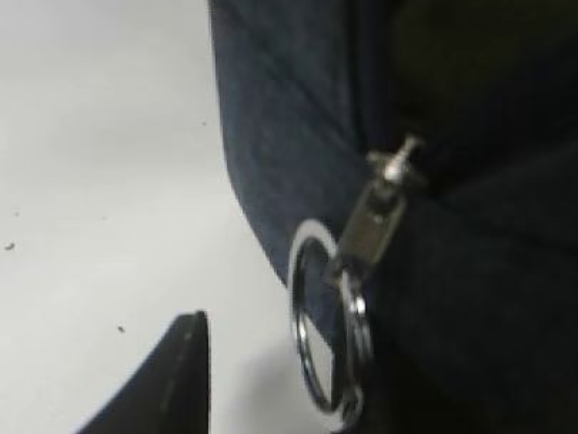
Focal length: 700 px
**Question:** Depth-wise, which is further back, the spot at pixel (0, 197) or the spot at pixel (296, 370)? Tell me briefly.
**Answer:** The spot at pixel (0, 197) lies farther out.

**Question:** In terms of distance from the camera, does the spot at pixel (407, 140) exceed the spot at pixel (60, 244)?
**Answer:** nope

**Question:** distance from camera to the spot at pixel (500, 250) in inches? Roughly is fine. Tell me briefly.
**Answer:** Roughly 3 in.

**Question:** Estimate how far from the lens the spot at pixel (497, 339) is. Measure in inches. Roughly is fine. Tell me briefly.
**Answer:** Somewhere near 3 in.

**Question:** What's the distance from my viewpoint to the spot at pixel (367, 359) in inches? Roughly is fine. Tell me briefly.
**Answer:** Close to 4 in.

